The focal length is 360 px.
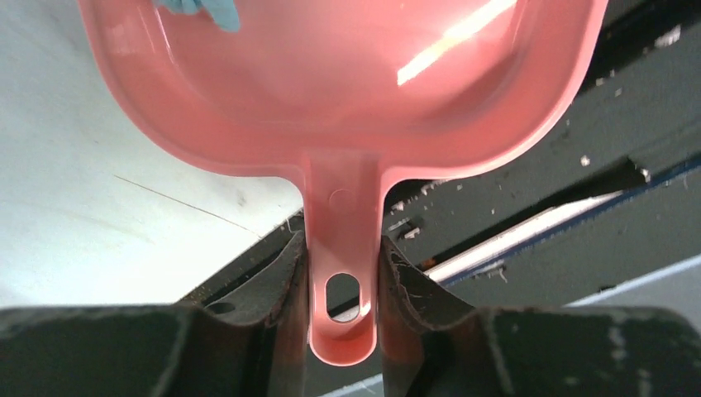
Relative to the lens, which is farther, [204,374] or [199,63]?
[199,63]

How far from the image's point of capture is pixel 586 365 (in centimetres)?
3.1

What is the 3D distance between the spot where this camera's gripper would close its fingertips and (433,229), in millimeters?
53

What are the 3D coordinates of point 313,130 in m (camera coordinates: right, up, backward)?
(-0.015, 0.026, -0.135)

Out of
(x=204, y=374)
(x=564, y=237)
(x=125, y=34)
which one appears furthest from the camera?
(x=564, y=237)

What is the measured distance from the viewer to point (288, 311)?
8.1 cm

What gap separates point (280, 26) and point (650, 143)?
0.154 meters

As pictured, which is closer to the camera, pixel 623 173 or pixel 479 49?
pixel 479 49

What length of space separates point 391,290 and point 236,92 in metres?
0.089

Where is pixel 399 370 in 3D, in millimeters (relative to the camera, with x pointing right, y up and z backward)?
(11, -40, -84)

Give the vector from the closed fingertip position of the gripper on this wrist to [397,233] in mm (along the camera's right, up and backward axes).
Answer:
(25, 0, -34)

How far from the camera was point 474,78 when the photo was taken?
12.7 centimetres

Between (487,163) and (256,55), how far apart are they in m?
0.086

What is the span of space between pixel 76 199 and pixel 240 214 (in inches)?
3.37

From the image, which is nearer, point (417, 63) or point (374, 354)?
point (417, 63)

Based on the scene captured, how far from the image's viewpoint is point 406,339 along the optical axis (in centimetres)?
7.4

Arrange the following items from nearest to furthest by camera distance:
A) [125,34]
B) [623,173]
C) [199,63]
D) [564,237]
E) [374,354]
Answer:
[125,34] < [199,63] < [623,173] < [564,237] < [374,354]

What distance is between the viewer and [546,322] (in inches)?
1.32

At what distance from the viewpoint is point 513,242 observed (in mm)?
180

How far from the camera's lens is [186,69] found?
4.91 inches

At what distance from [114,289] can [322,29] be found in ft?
0.701

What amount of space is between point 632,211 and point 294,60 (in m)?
0.165

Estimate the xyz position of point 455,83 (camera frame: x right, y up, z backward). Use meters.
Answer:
(0.037, 0.042, -0.128)

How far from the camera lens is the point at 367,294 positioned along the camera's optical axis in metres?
0.125

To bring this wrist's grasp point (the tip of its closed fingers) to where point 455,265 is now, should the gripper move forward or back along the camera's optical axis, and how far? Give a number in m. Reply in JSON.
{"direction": "forward", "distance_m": 0.044}

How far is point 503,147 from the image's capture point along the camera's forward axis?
111 millimetres

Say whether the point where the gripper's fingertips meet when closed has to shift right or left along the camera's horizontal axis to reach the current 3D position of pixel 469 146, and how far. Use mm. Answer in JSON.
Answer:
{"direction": "right", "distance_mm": 41}
